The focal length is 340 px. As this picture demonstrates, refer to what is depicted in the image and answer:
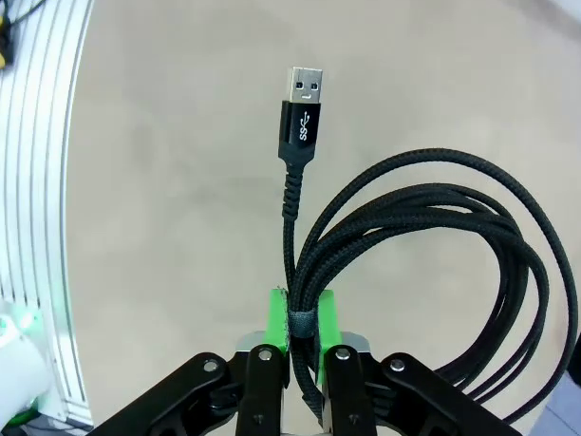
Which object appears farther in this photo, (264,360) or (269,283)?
(269,283)

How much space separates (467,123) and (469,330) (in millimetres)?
197

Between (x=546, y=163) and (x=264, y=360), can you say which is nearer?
(x=264, y=360)

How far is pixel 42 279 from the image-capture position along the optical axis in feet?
1.378

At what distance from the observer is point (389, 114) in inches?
10.05

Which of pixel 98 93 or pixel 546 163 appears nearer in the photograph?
pixel 98 93

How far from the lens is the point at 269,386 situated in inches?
3.62

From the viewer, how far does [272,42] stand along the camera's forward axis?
24.1 cm

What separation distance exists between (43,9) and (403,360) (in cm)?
59.4

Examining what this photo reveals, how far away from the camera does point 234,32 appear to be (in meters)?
0.238

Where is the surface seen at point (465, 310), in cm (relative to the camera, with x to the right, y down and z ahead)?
(16.8, 8.7, 29.2)

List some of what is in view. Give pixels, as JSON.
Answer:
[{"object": "braided black USB cable", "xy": [438, 219]}]

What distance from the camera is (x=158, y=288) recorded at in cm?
27.5

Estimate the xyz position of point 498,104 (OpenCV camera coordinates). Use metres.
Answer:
(0.186, -0.103, 0.256)

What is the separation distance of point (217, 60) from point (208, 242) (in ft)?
0.473

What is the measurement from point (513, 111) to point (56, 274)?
599mm

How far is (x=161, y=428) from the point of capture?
0.263 ft

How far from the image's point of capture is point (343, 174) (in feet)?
0.863
